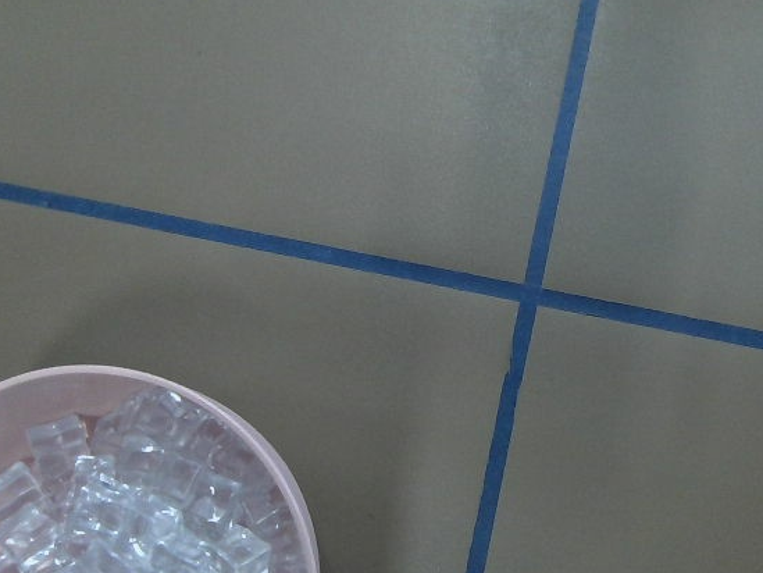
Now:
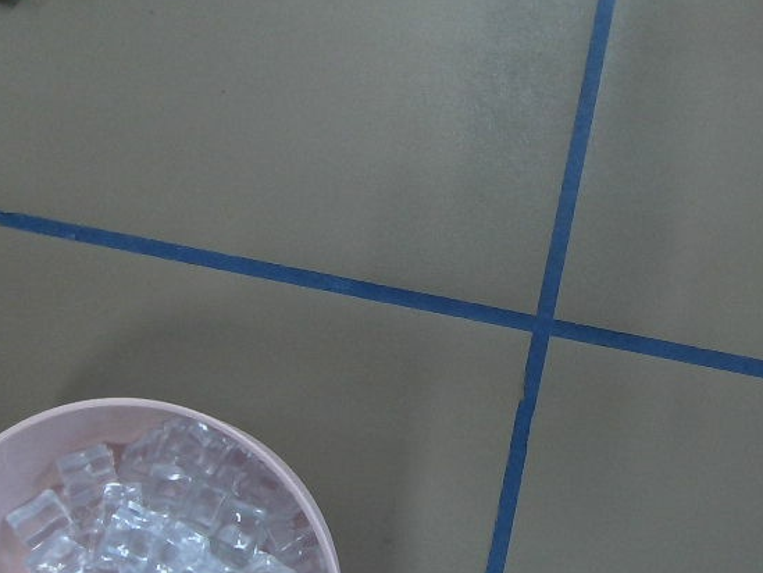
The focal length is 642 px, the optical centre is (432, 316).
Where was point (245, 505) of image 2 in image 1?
[220, 478]
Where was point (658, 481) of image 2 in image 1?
[648, 455]
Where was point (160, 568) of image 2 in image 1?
[132, 541]
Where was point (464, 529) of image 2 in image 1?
[449, 503]
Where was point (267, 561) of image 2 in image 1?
[243, 534]
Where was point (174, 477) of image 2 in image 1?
[147, 449]
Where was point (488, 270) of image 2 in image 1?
[474, 238]
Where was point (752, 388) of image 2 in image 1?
[747, 359]
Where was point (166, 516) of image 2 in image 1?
[138, 489]
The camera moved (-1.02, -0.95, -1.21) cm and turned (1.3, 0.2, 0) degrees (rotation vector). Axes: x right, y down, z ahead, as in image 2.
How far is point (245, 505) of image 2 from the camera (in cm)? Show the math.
Same point in image 1: (220, 478)
Lens distortion: small
With the camera's turn undone = (220, 478) rotated by (-1.3, -0.2, 0) degrees = (216, 494)
Shift in x = 216 - 245 = -29 px
Pixels from centre = 216 - 432 = -216 px
Depth = (focal length * move right - pixels from centre * move ahead) / shift = (642 * (-1.02) - (-216) * (-1.21)) / (-29) = (-654.84 - 261.36) / (-29) = -916.2 / (-29) = 31.6 cm
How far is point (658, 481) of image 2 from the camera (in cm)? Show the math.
Same point in image 1: (648, 455)
Lens distortion: small
With the camera's turn undone = (648, 455) rotated by (-1.3, -0.2, 0) degrees = (647, 470)
Shift in x = 647 - 658 = -11 px
Pixels from centre = 647 - 432 = 215 px
Depth = (focal length * move right - pixels from centre * move ahead) / shift = (642 * (-1.02) - 215 * (-1.21)) / (-11) = (-654.84 - (-260.15)) / (-11) = -394.69 / (-11) = 35.9 cm
